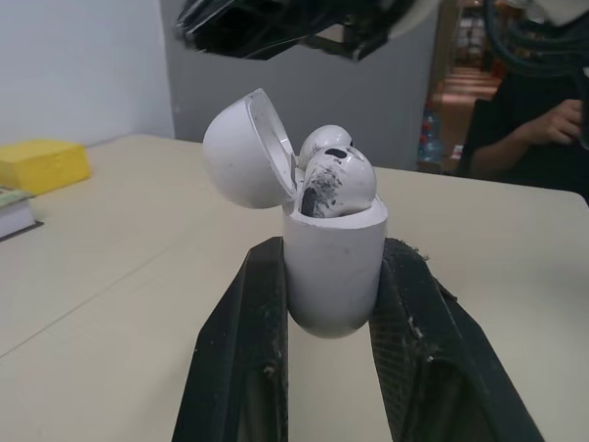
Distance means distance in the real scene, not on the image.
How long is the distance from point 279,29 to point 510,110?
2.944ft

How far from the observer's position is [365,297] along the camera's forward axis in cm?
7.4

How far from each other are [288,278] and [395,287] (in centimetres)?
2.0

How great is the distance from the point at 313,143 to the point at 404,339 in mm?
40

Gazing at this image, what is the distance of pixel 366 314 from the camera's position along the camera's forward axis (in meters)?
0.08

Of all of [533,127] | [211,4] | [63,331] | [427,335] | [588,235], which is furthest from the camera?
[533,127]

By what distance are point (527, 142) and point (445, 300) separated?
90.1 centimetres

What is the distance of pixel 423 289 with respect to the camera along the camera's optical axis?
68 millimetres

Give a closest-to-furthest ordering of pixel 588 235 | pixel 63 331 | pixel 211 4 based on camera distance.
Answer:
pixel 211 4 → pixel 63 331 → pixel 588 235

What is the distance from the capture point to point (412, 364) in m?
0.06

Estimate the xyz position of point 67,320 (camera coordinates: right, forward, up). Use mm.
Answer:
(-166, 280, -73)

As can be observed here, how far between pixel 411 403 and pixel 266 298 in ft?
0.10

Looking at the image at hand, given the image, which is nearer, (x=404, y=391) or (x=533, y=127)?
(x=404, y=391)

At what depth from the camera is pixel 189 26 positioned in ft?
0.30

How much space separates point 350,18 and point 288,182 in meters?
0.10

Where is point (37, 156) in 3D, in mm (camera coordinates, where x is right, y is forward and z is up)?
(-331, 490, 82)

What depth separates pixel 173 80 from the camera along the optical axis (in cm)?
84.2

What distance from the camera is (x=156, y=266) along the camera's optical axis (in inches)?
13.65

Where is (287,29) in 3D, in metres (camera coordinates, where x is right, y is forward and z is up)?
(-0.002, 0.106, 0.053)

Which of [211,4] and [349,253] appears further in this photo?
[211,4]

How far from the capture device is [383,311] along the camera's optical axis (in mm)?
73

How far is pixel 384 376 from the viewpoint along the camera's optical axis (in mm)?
72

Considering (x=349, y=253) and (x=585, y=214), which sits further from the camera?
(x=585, y=214)
